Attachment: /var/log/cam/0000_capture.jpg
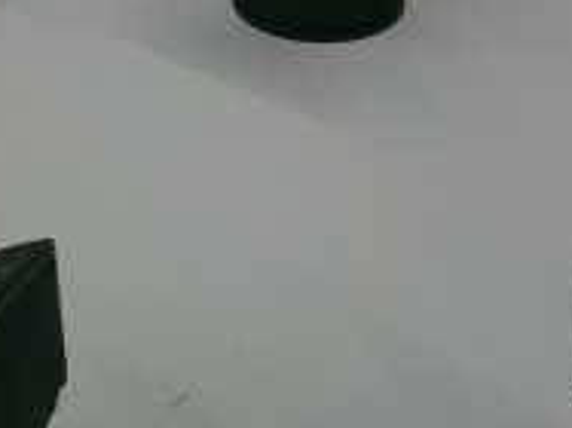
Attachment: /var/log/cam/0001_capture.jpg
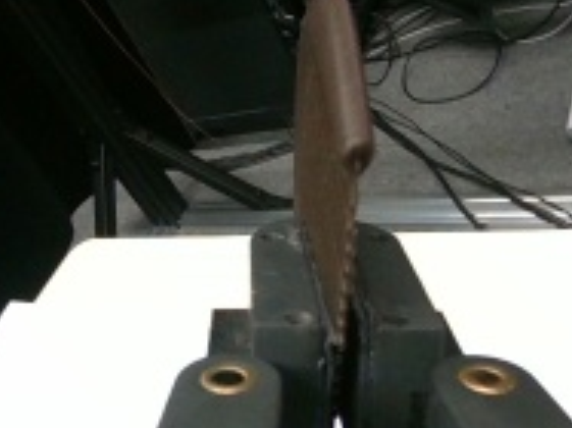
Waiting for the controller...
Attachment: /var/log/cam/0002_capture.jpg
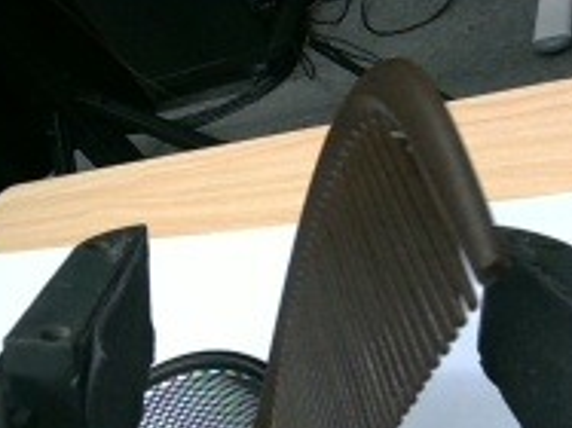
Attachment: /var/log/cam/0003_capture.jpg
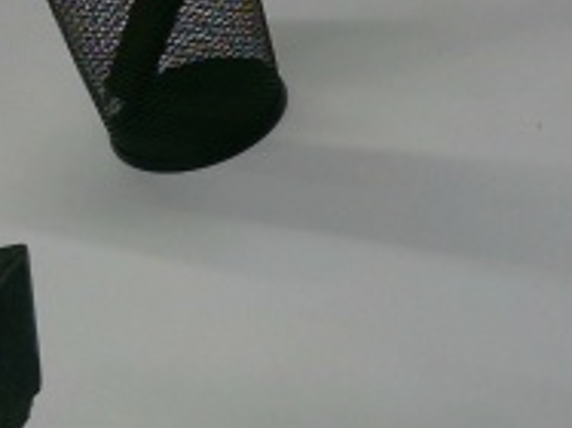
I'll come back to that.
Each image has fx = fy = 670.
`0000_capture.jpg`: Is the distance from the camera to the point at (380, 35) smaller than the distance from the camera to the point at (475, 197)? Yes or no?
No
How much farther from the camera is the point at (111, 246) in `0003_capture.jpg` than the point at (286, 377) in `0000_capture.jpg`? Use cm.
7.7
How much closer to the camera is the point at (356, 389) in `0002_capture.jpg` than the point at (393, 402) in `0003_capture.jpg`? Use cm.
10.2
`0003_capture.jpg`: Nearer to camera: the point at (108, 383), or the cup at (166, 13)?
point at (108, 383)
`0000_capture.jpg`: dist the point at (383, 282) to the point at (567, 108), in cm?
12.4
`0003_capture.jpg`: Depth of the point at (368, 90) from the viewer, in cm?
29.3
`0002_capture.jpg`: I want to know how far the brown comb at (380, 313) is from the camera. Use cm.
7.0
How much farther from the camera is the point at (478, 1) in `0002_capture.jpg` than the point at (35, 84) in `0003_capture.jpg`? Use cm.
115.2
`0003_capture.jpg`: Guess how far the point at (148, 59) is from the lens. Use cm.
24.3
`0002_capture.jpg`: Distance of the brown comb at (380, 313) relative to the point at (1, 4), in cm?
142.1
